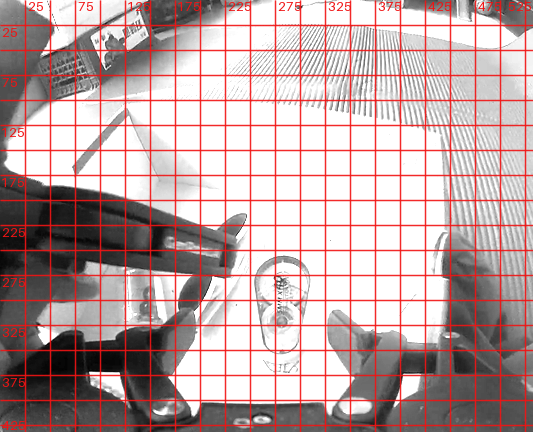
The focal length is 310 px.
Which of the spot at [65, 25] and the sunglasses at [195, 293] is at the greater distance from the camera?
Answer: I think the spot at [65, 25].
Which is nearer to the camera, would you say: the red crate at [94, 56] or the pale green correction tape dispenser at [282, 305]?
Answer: Closer: the pale green correction tape dispenser
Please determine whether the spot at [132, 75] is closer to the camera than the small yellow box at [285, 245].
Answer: No
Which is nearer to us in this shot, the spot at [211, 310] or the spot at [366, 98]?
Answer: It's the spot at [211, 310].
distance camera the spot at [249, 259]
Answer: Roughly 0.284 m from the viewpoint.
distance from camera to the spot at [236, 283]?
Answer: Somewhere near 0.270 m.
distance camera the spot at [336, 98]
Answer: Its depth is about 0.479 m.
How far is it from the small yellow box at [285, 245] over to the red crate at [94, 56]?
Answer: Straight line: 0.782 m.
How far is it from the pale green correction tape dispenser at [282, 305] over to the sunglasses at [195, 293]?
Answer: Somewhere around 0.087 m.
